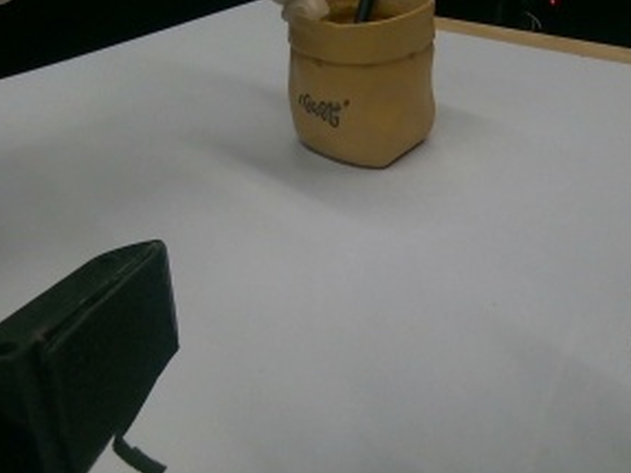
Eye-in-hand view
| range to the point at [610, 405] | 5.4 in. |
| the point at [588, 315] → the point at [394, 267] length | 3.0 in. |
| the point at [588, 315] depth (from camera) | 6.5 in. |
